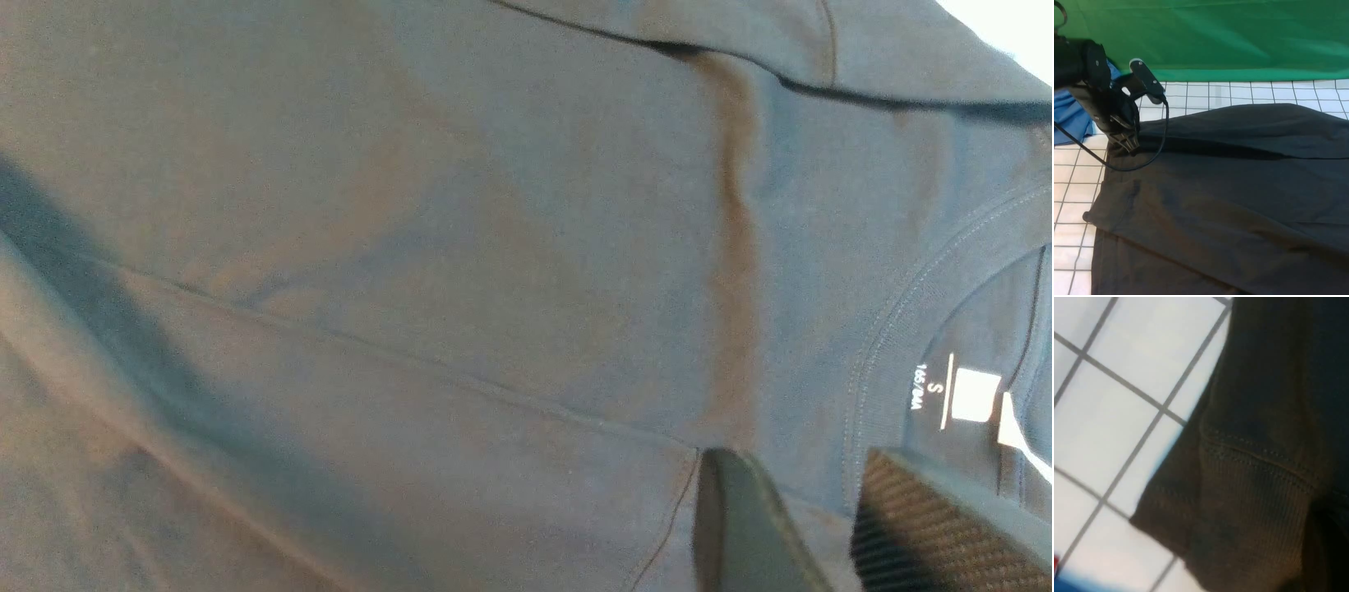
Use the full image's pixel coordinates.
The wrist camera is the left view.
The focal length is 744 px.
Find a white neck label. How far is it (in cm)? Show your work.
Location: (975, 395)
Edge pixels: (913, 376), (992, 413)
Size in pixels = sqrt((992 - 913)^2 + (413 - 376)^2) = 87 px
Physical size ≈ 3.7 cm
Distance = focal length * physical size / size in pixels = 744 * 3.7 / 87 = 31.6 cm
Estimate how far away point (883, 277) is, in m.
0.305
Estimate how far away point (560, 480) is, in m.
0.283
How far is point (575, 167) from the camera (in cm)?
29.2
